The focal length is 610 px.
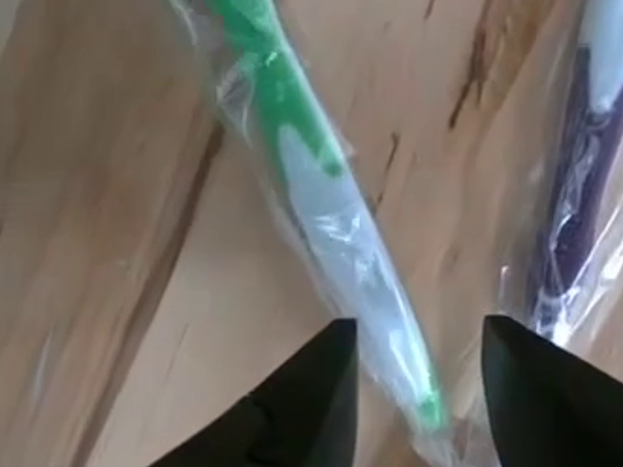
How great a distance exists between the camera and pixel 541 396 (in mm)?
75

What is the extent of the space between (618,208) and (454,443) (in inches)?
2.40

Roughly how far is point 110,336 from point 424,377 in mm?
64

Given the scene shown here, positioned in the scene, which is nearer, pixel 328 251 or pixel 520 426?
pixel 520 426

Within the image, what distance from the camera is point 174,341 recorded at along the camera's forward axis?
0.411 ft

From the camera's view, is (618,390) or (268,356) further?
(268,356)

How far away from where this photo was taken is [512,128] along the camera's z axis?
0.117 meters

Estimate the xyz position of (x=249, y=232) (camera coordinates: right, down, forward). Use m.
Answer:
(-0.012, 0.000, 0.121)

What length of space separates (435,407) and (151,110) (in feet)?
0.269

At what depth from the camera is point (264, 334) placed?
0.125m

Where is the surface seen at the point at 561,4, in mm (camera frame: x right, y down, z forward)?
(48, -44, 113)

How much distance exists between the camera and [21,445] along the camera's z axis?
0.425 ft

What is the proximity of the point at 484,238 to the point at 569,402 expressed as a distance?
5.6 centimetres

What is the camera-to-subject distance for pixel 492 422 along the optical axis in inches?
3.75

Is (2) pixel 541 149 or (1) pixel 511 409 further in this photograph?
(2) pixel 541 149

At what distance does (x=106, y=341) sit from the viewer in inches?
4.93

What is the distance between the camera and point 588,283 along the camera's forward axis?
0.123 meters

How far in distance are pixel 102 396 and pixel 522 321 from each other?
0.088 m

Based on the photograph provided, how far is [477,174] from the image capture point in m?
0.119

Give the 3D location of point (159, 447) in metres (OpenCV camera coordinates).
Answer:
(-0.031, 0.045, 0.130)

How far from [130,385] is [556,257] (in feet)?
0.297
